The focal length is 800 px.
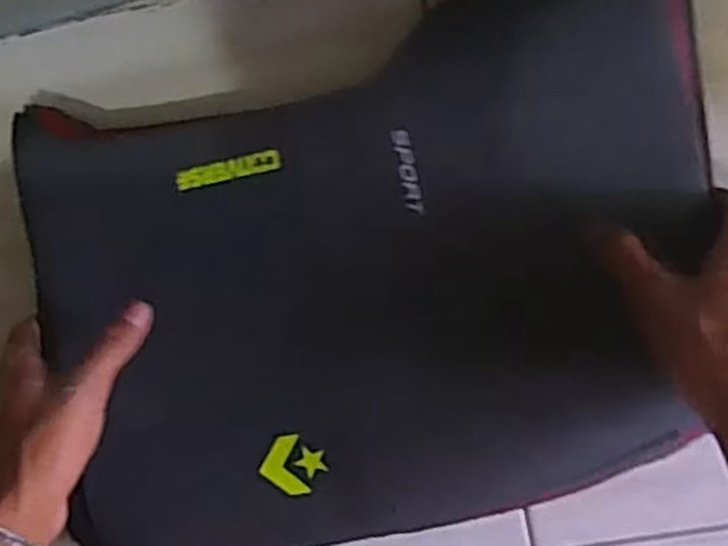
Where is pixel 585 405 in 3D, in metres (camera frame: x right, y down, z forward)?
(0.122, 0.073, 0.487)

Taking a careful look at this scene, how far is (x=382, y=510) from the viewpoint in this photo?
1.588ft

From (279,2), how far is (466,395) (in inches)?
10.32

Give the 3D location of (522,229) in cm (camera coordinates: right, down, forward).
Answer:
(8.8, -2.7, 48.1)

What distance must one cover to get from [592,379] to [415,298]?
10.8 centimetres

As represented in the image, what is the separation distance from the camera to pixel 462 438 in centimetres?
48.7

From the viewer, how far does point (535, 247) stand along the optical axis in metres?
0.483

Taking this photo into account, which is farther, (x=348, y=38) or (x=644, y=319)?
(x=348, y=38)

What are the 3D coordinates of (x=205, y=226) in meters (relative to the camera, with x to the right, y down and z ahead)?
(-0.096, -0.028, 0.473)

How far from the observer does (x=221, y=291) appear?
47.8 cm

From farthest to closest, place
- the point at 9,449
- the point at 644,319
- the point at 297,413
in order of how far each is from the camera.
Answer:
the point at 297,413, the point at 644,319, the point at 9,449

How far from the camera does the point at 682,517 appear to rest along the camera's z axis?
53.1cm

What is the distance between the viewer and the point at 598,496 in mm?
539

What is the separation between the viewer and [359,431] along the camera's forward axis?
1.597ft

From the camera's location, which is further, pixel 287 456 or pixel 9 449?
pixel 287 456

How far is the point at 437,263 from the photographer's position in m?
0.484

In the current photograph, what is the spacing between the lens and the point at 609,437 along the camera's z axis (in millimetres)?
487

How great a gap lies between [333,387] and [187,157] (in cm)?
16.4

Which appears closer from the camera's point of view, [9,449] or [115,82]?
[9,449]

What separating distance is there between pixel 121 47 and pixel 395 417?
28.7 centimetres

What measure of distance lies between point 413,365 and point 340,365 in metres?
0.043

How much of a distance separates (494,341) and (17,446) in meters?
0.269

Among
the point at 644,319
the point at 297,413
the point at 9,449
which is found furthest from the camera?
the point at 297,413
